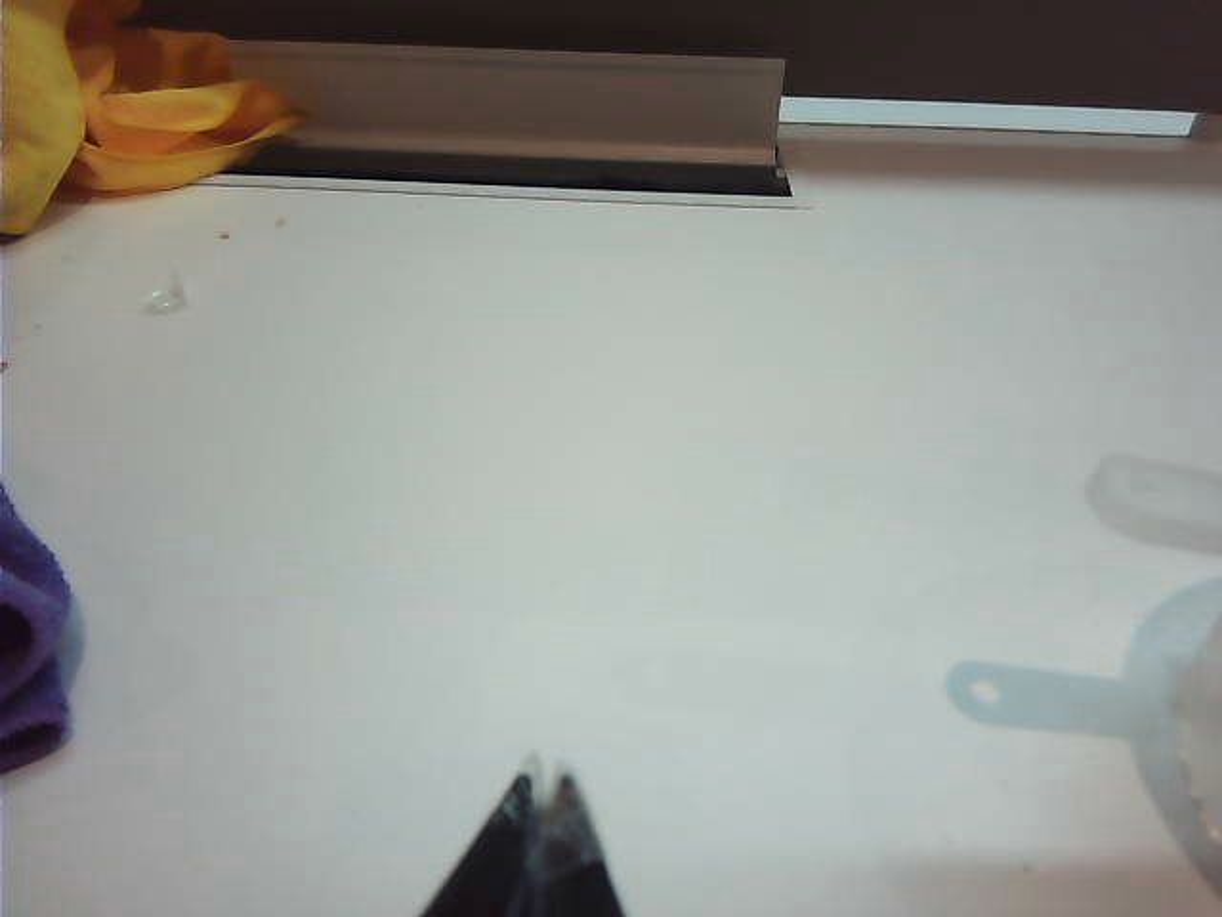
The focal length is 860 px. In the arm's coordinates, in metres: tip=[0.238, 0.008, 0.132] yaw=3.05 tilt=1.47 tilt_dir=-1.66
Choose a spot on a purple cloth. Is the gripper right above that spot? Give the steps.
Purple cloth: at (35, 597)
Going straight down, the gripper lands: below the picture
Error right in the picture ≈ -0.147 m
Error up in the picture ≈ 0.108 m
Picture right, in the arm's axes = (cos(yaw), sin(yaw)) = (cos(3.05), sin(3.05)) = (-0.996, 0.091)
Picture up, in the arm's axes = (-sin(yaw), cos(yaw)) = (-0.091, -0.996)
Move = error right · picture right + error up · picture up = -0.147 · (-0.996, 0.091) + 0.108 · (-0.091, -0.996) = (0.137, -0.121) m
New position = tip + move = (0.238, 0.008) + (0.137, -0.121) = (0.375, -0.113) m
Length of the move = √(0.137² + (-0.121)²) = 0.183 m
Lined up (within 0.02 m)? 0.183 ≥ 0.02, so no
